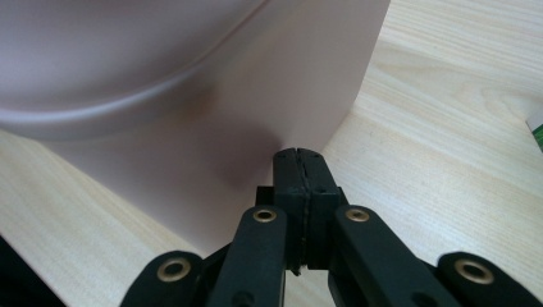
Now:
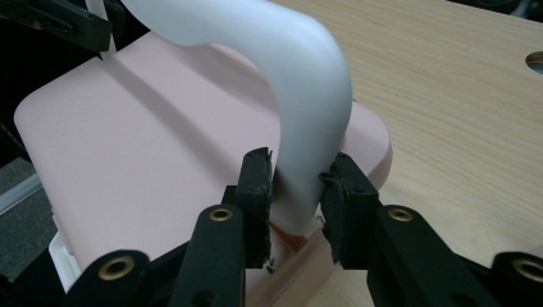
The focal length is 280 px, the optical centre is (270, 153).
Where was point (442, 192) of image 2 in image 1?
[440, 62]
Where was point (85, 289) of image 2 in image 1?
on the gripper
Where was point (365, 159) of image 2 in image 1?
out of view
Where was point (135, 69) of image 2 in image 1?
out of view
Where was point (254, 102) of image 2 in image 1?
out of view
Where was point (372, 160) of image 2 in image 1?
out of view
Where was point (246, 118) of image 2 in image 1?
out of view
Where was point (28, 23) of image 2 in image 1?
moved
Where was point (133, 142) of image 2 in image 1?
out of view
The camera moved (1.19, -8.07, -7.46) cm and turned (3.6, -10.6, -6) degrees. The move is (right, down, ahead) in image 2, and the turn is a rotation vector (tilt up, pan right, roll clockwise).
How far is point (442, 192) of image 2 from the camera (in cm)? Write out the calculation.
Same point in image 1: (440, 62)
Lens distortion: small
With the camera's turn undone = (440, 62) rotated by (-3.6, 10.6, 6) degrees = (526, 93)
Parallax in y = 93 - 192 = -99 px
Pixels from centre = 93 - 153 = -60 px
Depth = (focal length * move down - pixels from centre * move ahead) / parallax = (280 * (-8.07) - (-60) * (-7.46)) / (-99) = (-2259.6 - 447.6) / (-99) = -2707.2 / (-99) = 27.3 cm
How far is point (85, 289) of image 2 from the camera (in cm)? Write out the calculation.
Same point in image 1: it moves with the camera, so can't triangulate
Depth by eye: about 5.0 cm
